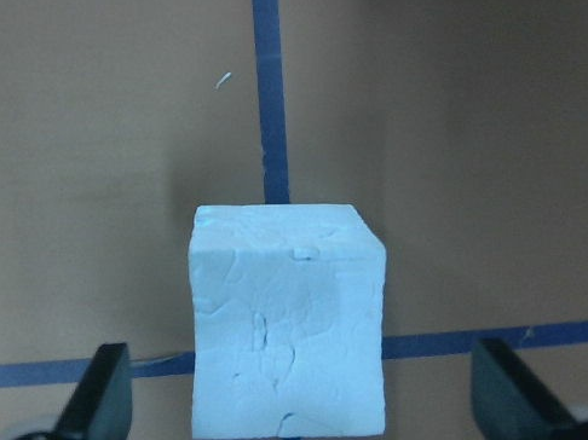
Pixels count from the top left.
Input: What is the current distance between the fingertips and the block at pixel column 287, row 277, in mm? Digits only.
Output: 21
